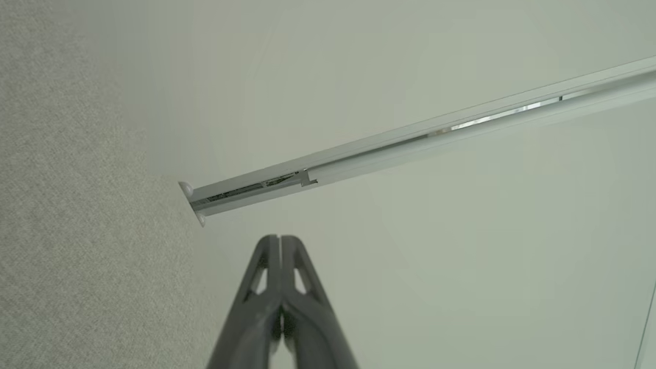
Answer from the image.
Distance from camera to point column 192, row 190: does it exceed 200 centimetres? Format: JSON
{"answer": false}
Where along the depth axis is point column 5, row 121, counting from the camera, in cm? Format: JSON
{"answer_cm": 18.4}
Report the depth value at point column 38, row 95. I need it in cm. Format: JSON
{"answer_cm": 21.8}
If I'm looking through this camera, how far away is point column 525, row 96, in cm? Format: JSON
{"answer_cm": 74.3}
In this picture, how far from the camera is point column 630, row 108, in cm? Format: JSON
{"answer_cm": 77.6}
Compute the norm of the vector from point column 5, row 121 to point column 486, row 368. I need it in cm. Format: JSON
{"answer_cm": 126.5}
